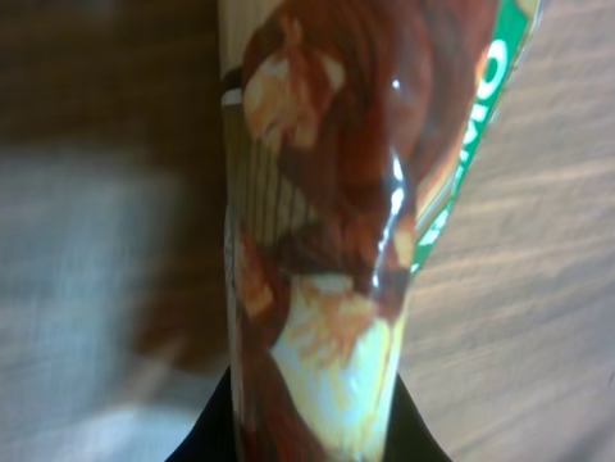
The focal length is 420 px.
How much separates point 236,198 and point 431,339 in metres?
0.14

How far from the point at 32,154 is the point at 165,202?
3.0 centimetres

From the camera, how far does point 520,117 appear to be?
13.7cm

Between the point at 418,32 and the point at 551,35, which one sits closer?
the point at 418,32

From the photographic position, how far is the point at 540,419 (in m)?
0.26

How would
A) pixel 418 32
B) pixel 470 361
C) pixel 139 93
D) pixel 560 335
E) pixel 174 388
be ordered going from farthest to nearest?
pixel 560 335 → pixel 470 361 → pixel 174 388 → pixel 139 93 → pixel 418 32

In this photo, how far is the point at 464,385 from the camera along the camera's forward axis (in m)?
0.20

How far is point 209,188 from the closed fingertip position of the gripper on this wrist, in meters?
0.05

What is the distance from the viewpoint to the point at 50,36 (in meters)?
0.08

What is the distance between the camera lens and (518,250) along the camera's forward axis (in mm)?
169

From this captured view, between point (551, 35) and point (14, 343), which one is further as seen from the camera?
point (551, 35)

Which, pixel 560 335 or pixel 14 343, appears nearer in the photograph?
pixel 14 343

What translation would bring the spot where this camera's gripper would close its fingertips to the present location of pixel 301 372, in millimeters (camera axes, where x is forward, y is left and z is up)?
(-41, -2, 16)

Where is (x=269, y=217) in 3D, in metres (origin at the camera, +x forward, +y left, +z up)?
(0.055, 0.005, 0.002)

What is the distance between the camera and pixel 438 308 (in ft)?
0.54

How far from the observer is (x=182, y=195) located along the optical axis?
0.10 metres

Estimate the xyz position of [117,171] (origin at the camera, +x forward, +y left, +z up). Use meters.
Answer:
(0.096, 0.044, 0.014)

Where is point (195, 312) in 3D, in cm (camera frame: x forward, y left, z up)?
(12.2, 3.3, -2.4)

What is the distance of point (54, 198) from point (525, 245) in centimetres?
16.6

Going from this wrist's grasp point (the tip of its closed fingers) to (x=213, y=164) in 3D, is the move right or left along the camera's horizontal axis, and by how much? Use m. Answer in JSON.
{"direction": "left", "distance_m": 0.021}

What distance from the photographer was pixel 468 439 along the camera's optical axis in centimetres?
23.1

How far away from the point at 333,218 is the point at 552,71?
12.2cm

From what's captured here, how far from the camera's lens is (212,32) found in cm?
9.1

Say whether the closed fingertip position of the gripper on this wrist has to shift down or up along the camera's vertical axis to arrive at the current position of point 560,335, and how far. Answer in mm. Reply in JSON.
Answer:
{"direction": "down", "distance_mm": 20}

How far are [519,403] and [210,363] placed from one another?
0.621 feet

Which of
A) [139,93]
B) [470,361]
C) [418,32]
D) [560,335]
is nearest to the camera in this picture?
[418,32]
